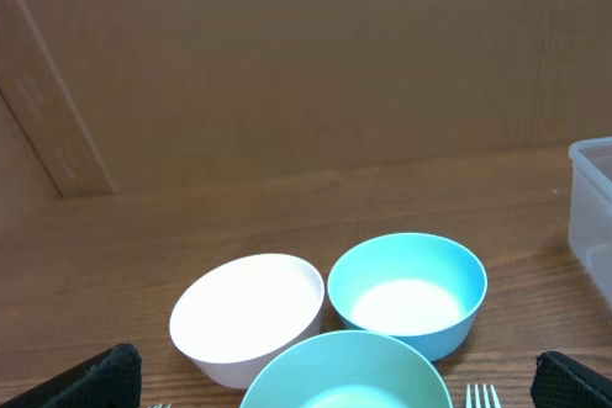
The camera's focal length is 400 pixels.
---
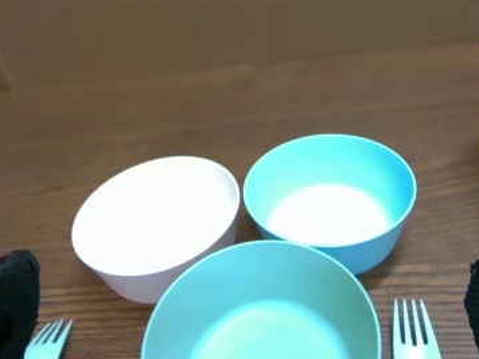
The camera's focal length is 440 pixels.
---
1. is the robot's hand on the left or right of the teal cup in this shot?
Left
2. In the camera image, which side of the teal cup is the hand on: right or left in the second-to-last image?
Left
